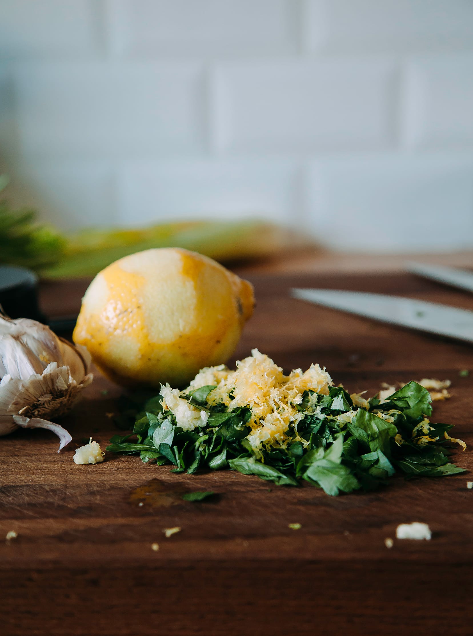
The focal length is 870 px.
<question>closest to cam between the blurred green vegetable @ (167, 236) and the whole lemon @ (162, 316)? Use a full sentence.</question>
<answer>Comparing how far the blurred green vegetable @ (167, 236) and the whole lemon @ (162, 316) are from the camera, the nearer is the whole lemon.</answer>
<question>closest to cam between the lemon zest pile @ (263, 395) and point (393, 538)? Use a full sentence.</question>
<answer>Comparing how far the lemon zest pile @ (263, 395) and point (393, 538) are from the camera, the nearer is point (393, 538).</answer>
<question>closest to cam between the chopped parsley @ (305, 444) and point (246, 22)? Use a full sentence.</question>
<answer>Comparing how far the chopped parsley @ (305, 444) and point (246, 22) are from the camera, the nearer is the chopped parsley @ (305, 444).</answer>
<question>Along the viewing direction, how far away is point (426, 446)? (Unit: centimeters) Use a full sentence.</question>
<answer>From where the picture was taken, point (426, 446) is about 32 cm away.</answer>
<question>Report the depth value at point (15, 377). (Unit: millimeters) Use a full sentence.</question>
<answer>The depth of point (15, 377) is 332 mm.</answer>
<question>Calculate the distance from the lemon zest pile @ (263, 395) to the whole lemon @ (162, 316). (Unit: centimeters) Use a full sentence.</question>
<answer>The vector from the lemon zest pile @ (263, 395) to the whole lemon @ (162, 316) has a length of 6 cm.</answer>
